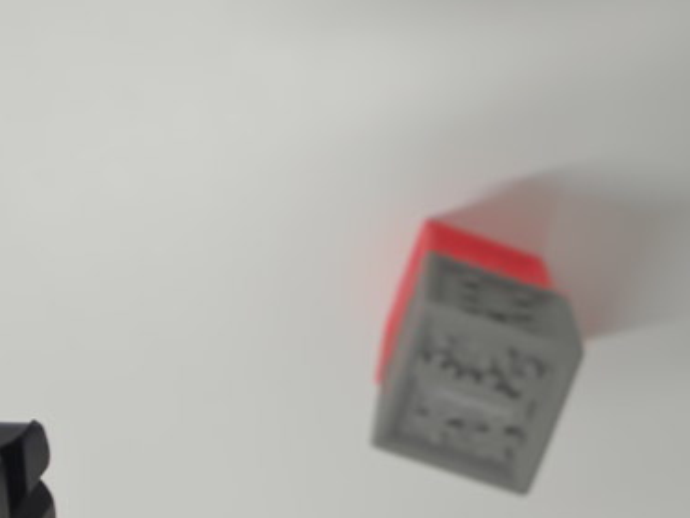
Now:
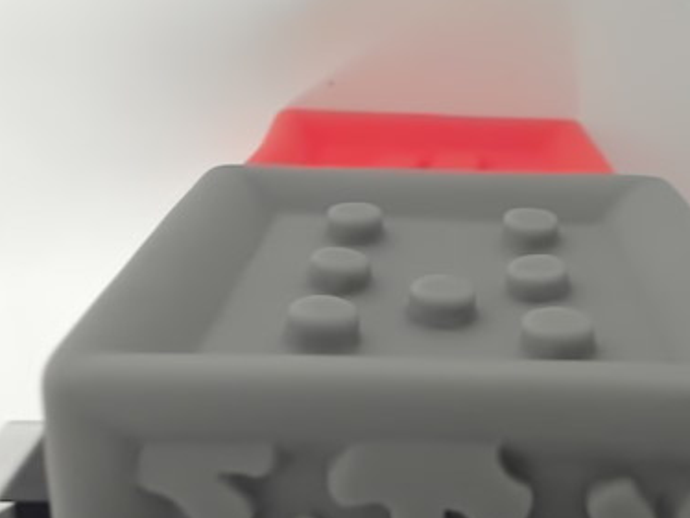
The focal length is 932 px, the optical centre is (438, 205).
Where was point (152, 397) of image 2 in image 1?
[430, 311]
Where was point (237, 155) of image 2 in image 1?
[401, 230]
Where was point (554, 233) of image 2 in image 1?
[527, 301]
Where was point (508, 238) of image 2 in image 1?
[513, 298]
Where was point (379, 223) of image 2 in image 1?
[477, 283]
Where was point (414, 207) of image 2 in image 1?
[486, 280]
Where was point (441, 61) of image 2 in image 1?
[495, 219]
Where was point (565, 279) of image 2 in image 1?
[528, 314]
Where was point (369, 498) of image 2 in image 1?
[471, 350]
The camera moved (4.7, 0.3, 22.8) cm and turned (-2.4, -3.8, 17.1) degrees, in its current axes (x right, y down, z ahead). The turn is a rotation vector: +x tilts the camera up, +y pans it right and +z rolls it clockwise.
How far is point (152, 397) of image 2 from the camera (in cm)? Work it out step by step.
In image 1: (430, 311)
Lens distortion: small
Corrected for the turn = (430, 311) rotated by (2.4, 3.8, -17.1) degrees = (517, 261)
Disparity in x = 517 - 152 = 365 px
Pixels from centre = 517 - 438 = 79 px
Depth = (focal length × move right - pixels from centre × move ahead) / disparity = (932 × 4.7 - 79 × 22.8) / 365 = (4380.4 - 1801.2) / 365 = 2579.2 / 365 = 7.1 cm
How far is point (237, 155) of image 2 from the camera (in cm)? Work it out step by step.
In image 1: (401, 230)
Lens distortion: small
Corrected for the turn = (401, 230) rotated by (2.4, 3.8, -17.1) degrees = (465, 192)
Disparity in x = 465 - 237 = 228 px
Pixels from centre = 465 - 438 = 27 px
Depth = (focal length × move right - pixels from centre × move ahead) / disparity = (932 × 4.7 - 27 × 22.8) / 228 = (4380.4 - 615.6) / 228 = 3764.8 / 228 = 16.5 cm
